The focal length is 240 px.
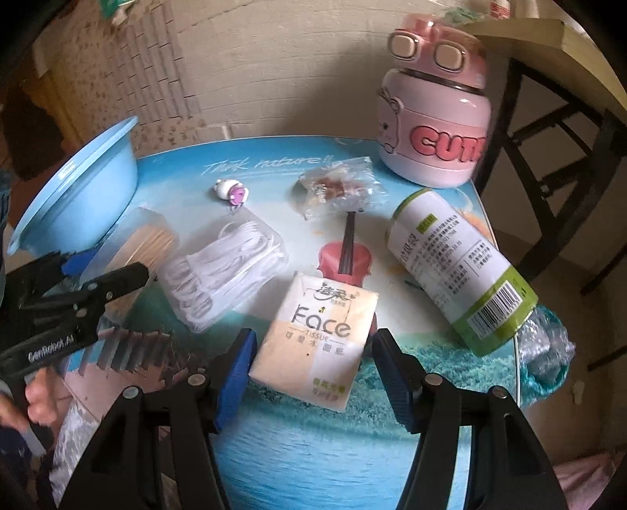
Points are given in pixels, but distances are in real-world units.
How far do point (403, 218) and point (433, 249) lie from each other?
0.02 metres

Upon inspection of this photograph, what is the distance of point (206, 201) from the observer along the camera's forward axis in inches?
8.22

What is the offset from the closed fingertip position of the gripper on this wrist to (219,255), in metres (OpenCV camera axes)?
(-0.060, -0.045, 0.011)

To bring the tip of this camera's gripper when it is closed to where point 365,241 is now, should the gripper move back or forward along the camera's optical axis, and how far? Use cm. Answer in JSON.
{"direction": "forward", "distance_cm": 3.6}

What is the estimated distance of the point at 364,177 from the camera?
7.17 inches

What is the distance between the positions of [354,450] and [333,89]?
0.80 metres

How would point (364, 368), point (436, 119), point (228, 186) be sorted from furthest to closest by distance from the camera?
point (228, 186) → point (436, 119) → point (364, 368)

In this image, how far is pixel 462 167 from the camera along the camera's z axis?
165 millimetres

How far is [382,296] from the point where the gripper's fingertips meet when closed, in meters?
0.04

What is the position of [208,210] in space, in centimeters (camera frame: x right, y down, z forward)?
(-9.7, -5.4, 20.0)

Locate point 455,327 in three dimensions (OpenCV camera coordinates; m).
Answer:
(0.077, 0.032, 0.112)

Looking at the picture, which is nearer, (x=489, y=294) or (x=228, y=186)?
(x=489, y=294)

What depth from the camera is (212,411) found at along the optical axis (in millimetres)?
62

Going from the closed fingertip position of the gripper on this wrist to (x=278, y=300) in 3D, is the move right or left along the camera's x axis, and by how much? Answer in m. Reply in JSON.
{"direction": "left", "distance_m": 0.023}

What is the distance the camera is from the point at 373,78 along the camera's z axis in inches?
20.02

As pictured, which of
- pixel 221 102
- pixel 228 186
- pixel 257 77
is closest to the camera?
pixel 228 186

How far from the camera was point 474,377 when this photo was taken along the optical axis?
10.4cm

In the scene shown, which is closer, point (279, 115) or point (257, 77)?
point (257, 77)

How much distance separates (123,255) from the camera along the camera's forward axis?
0.515 ft

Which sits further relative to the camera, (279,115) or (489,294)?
(279,115)

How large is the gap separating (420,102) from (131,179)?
1.063 feet

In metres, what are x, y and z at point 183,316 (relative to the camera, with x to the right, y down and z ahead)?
(-0.077, 0.028, 0.125)

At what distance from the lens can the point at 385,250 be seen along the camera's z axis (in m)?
0.16

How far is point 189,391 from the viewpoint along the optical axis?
0.07 metres

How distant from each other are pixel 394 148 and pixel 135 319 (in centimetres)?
25.1

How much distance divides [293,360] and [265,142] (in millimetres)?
269

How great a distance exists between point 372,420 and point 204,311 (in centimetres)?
10.9
